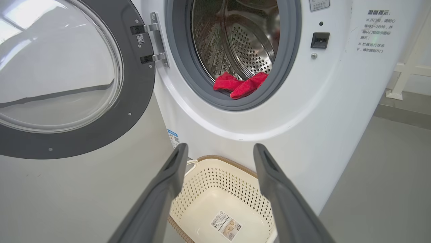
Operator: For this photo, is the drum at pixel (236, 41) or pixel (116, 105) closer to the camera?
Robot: Pixel (116, 105).
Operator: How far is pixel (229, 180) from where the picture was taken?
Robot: Approximately 52.2 centimetres.
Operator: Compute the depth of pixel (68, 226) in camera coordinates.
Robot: Approximately 48.5 centimetres.
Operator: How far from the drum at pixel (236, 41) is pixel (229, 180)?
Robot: Approximately 52.2 centimetres.
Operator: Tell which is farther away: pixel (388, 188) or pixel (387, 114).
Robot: Pixel (387, 114).
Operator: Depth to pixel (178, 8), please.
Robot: Approximately 39.9 centimetres.
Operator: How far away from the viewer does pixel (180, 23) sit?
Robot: Approximately 42.8 centimetres.
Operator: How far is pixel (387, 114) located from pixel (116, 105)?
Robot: Approximately 112.0 centimetres.
